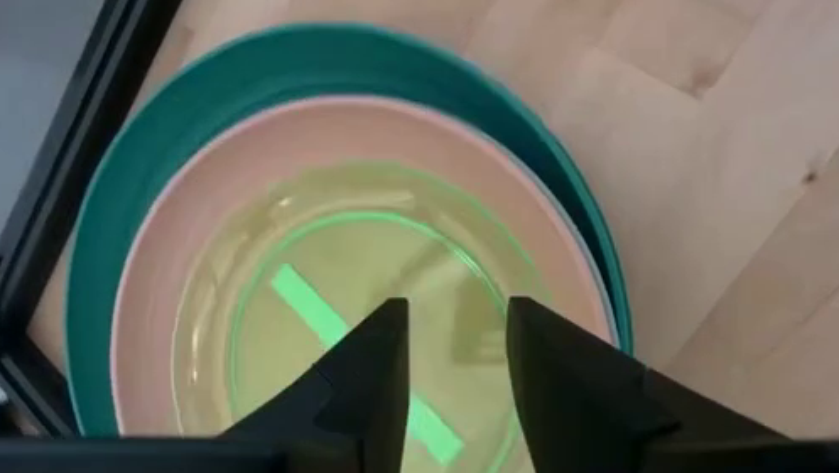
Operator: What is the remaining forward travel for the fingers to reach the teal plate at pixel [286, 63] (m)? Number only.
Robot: 0.145
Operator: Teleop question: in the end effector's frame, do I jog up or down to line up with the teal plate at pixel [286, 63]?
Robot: up
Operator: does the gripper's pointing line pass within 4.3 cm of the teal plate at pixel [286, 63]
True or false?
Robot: false
